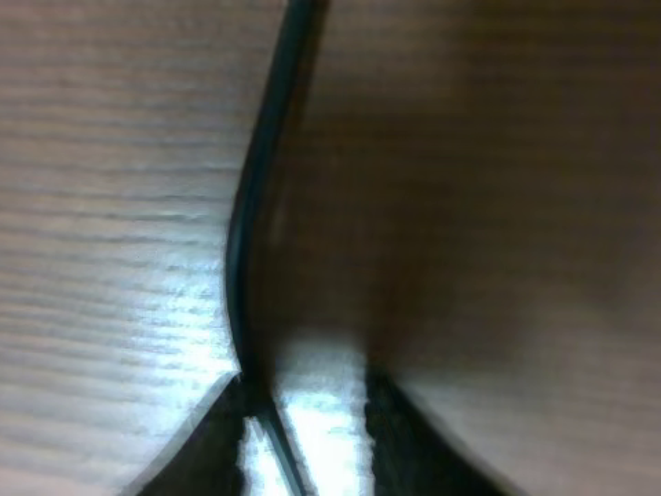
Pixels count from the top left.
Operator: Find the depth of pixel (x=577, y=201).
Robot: Pixel (x=577, y=201) is at a depth of 3.6 in.
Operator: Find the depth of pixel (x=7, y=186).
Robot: Pixel (x=7, y=186) is at a depth of 3.7 in.
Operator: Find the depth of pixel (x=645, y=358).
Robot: Pixel (x=645, y=358) is at a depth of 3.9 in.
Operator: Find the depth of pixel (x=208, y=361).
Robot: Pixel (x=208, y=361) is at a depth of 4.1 in.
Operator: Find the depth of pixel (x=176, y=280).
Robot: Pixel (x=176, y=280) is at a depth of 3.9 in.
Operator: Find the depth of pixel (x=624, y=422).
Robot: Pixel (x=624, y=422) is at a depth of 4.1 in.
